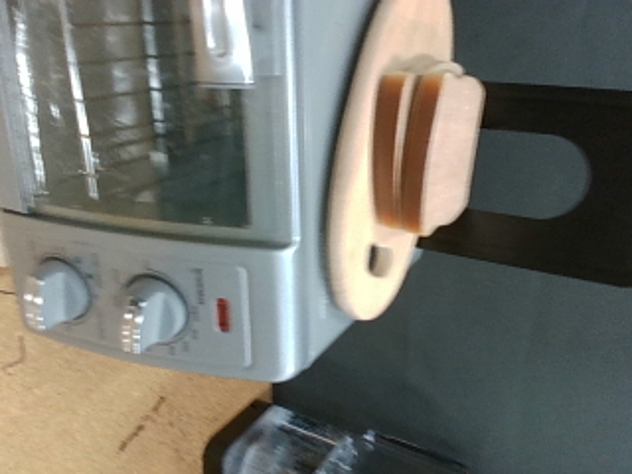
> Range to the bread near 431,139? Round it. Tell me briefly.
30 cm or so.
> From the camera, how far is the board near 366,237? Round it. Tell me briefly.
Looks like 33 cm.
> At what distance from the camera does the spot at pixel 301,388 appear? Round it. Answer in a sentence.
The spot at pixel 301,388 sits about 80 cm away.
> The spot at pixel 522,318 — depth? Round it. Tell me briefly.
59 cm or so.
